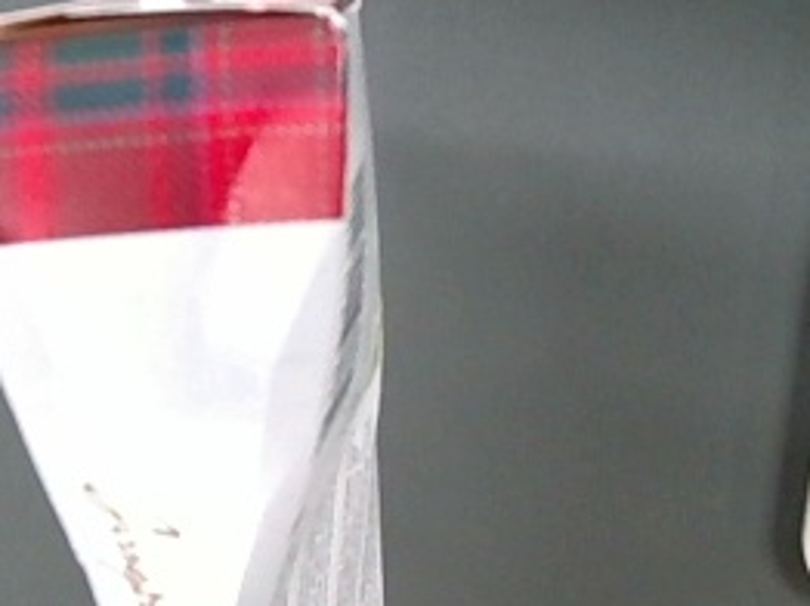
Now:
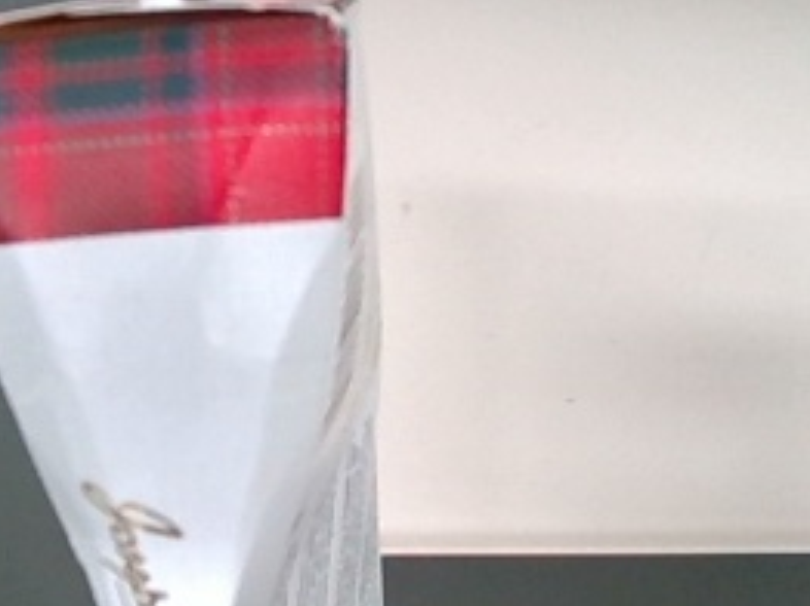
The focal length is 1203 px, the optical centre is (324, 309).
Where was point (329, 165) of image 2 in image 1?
moved
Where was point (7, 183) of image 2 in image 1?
moved
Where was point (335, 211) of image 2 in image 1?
moved
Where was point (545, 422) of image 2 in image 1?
out of view
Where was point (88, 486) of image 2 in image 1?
moved
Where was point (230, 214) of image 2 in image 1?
moved
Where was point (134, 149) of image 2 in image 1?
moved
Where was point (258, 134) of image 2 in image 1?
moved
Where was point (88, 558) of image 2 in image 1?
moved
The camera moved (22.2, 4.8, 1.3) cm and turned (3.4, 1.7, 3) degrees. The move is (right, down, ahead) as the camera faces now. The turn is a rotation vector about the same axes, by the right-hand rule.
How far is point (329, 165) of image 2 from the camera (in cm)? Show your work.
Match in image 1: it moved, so can't triangulate
Depth ~ 11.8 cm
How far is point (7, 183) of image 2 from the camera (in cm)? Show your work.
Match in image 1: it moved, so can't triangulate
Depth ~ 11.6 cm
